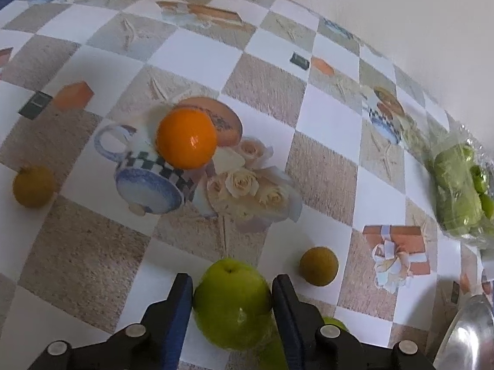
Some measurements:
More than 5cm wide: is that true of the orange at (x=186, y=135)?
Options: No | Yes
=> No
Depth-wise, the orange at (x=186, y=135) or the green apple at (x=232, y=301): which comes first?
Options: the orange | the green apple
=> the green apple
